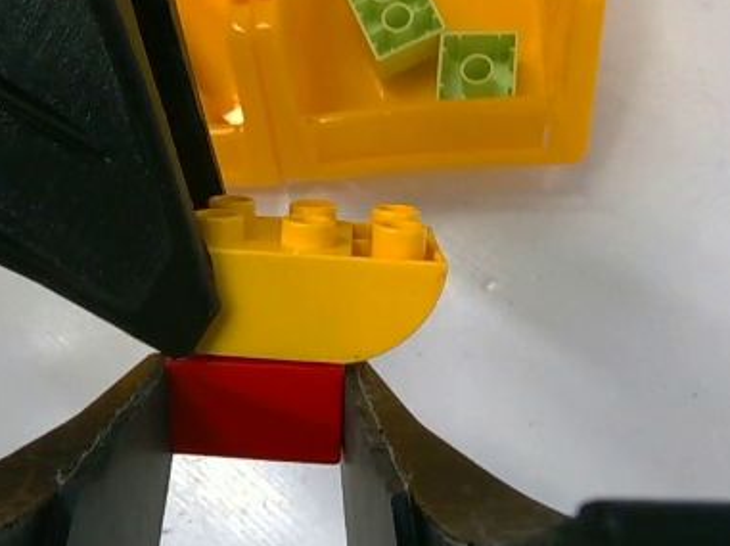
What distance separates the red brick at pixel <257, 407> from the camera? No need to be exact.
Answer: 14 cm
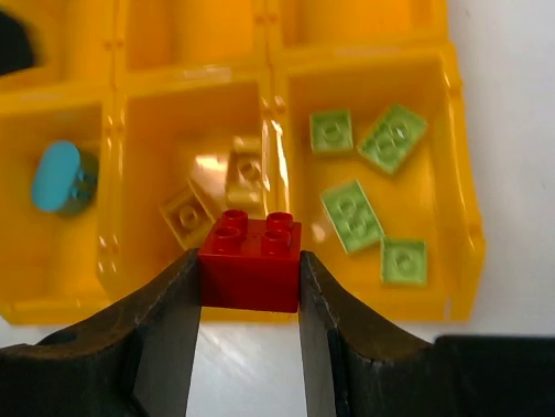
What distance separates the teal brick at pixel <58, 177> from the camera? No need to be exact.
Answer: 37 cm
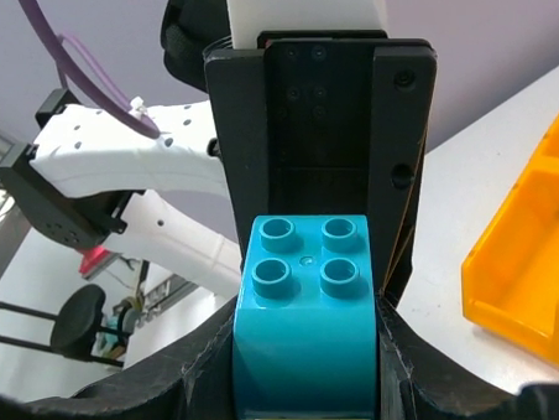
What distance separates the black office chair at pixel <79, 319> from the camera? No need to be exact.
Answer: 195 cm
